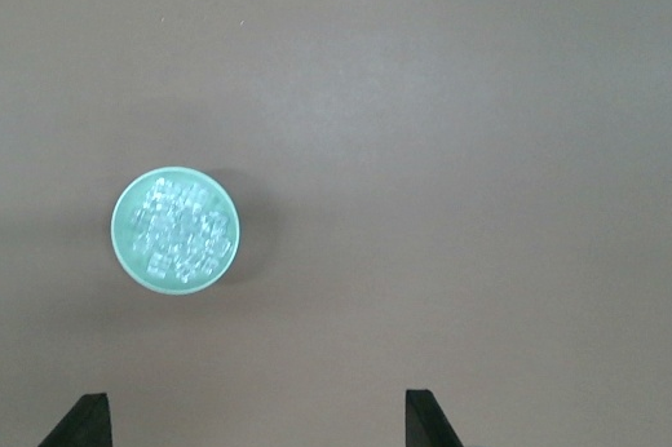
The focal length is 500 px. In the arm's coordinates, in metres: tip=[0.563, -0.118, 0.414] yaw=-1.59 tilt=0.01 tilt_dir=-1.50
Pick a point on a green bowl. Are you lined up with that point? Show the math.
Green bowl: pixel (175, 225)
Going straight down, the gripper lands at: (273, 228)
Gap right in the image ~ -0.108 m
Gap up in the image ~ 0.009 m
Image right, in the arm's axes = (cos(yaw), sin(yaw)) = (cos(-1.59), sin(-1.59)) = (-0.019, -1.000)
Image up, in the arm's axes = (-sin(yaw), cos(yaw)) = (1.000, -0.019)
Move = gap right * image right + gap up * image up = -0.108 * (-0.019, -1.000) + 0.009 * (1.000, -0.019) = (0.011, 0.108) m
New position = tip + move = (0.563, -0.118) + (0.011, 0.108) = (0.574, -0.010) m
Length of the move = sqrt(0.011**2 + 0.108**2) = 0.109 m
Lined up (within 0.02 m)? 0.109 >= 0.02, so no
